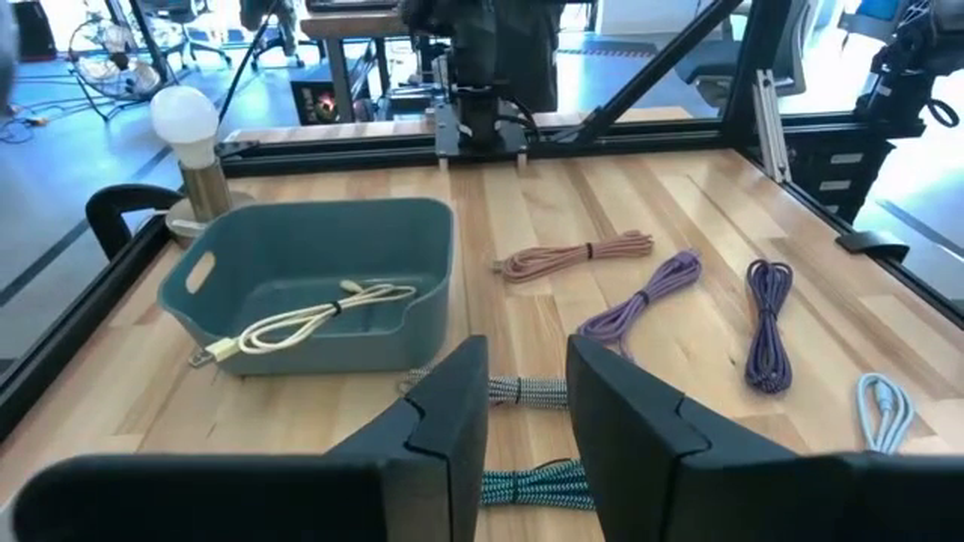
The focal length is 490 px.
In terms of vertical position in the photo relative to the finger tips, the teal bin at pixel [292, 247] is further up.
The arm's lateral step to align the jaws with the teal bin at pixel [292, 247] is 0.188 m to the left.
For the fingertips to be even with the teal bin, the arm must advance 0.333 m.
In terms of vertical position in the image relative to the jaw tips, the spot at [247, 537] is further down.
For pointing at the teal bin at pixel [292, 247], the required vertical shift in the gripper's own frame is down.
